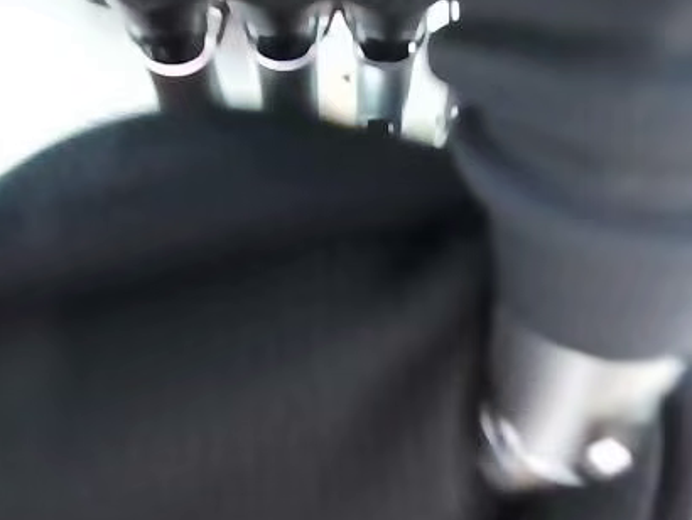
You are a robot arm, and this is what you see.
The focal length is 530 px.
What's the depth to the spot at column 540, row 345?
Options: 7.9 centimeters | 14.9 centimeters | 4.2 centimeters | 2.2 centimeters
7.9 centimeters
Quick one: depth of the spot at column 12, row 471?
Options: 8.3 centimeters | 17.8 centimeters | 37.9 centimeters
8.3 centimeters
Work out how far the spot at column 505, row 260 is from the spot at column 12, row 471.
Options: 8.5 centimeters | 3.6 centimeters | 5.6 centimeters | 13.1 centimeters
8.5 centimeters
